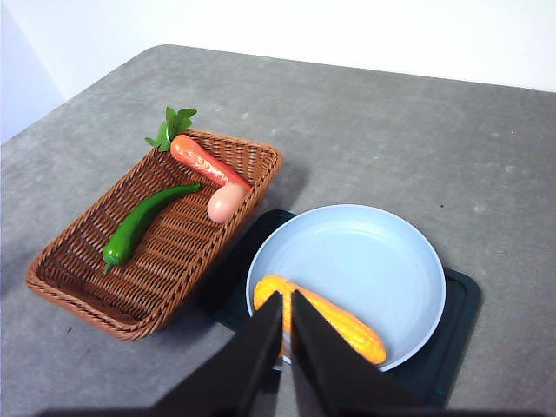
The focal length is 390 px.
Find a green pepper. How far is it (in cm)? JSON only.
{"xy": [118, 249], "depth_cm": 46.4}
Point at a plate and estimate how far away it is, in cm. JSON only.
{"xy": [354, 254], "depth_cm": 44.4}
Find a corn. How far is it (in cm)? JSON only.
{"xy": [363, 339], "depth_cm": 34.4}
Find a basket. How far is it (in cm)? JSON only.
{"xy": [132, 301], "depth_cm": 44.1}
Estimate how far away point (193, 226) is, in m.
0.509
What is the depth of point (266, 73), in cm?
80.2
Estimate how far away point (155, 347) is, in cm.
41.3
